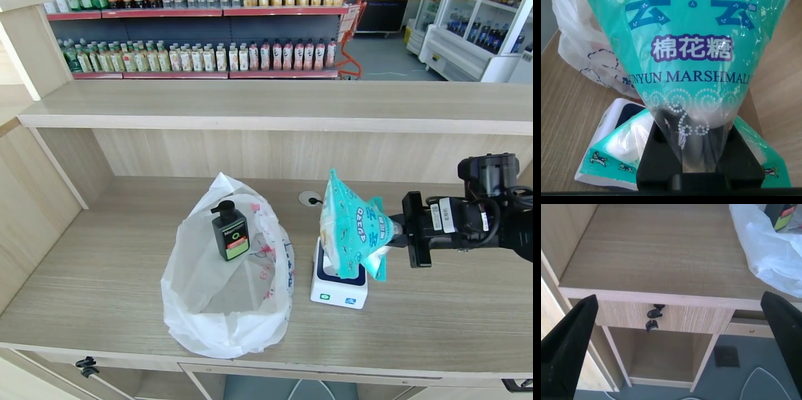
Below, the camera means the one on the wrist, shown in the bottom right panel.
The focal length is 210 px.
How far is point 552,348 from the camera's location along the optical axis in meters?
0.09

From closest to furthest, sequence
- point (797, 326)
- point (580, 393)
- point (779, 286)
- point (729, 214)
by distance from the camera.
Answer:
point (797, 326) < point (779, 286) < point (729, 214) < point (580, 393)

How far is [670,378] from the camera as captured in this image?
31.46 inches

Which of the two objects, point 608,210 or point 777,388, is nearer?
point 608,210

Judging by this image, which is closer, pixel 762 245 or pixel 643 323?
pixel 762 245

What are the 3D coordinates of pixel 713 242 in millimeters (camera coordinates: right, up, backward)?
(86, 120, -438)

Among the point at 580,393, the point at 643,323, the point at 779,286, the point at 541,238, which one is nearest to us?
the point at 541,238

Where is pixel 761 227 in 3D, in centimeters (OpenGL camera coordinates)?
(13.9, 11.3, -33.5)

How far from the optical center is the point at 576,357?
0.313 feet

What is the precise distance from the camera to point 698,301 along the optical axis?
1.166 ft

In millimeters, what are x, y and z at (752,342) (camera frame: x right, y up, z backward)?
(403, -205, -1062)

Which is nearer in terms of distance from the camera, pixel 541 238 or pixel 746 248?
pixel 541 238

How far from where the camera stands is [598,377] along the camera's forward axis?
68.0 centimetres

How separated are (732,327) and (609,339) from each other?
312mm

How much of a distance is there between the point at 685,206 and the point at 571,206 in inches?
10.41

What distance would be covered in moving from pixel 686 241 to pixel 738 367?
0.74m

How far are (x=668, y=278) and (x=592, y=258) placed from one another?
0.497 ft

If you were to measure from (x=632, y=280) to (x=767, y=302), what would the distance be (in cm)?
26.8

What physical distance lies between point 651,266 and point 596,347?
0.30 m

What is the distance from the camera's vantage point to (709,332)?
1.530 feet

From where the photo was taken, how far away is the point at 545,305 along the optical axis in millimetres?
378

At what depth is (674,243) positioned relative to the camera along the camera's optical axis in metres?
0.43

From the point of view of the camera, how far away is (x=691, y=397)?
0.88m
